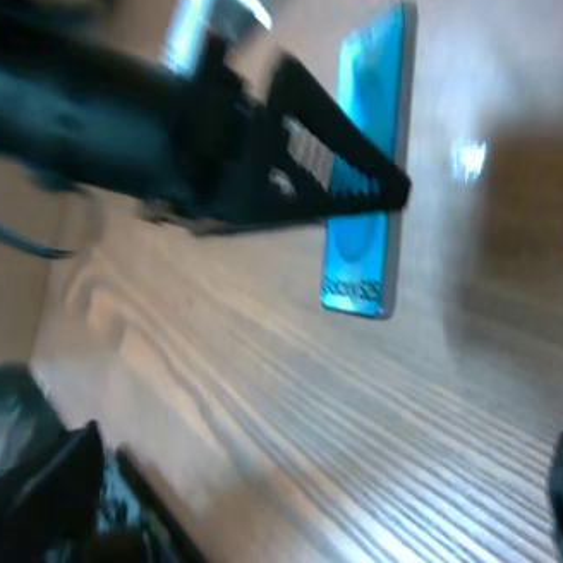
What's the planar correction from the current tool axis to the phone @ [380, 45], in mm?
Shift 23 millimetres to the right and 52 millimetres up.
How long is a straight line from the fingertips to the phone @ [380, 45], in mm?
207 millimetres away.
